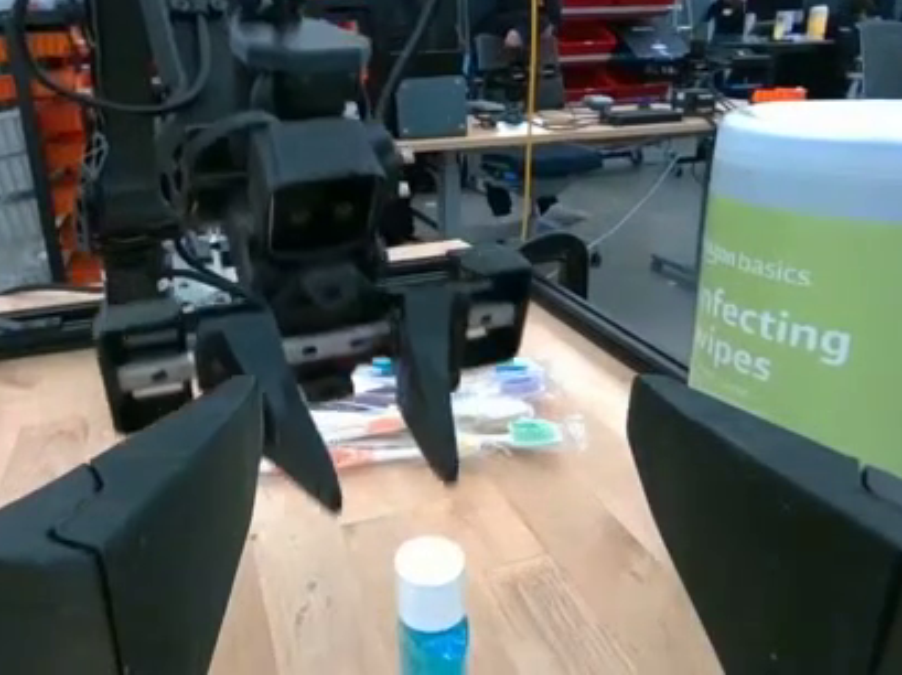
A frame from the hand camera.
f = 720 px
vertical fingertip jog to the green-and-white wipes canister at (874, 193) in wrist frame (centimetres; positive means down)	-0.2
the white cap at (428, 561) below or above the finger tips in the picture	below
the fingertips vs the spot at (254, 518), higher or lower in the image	higher
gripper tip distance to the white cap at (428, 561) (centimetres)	13.9
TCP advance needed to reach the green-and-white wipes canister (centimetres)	13.3
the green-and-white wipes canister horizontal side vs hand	right
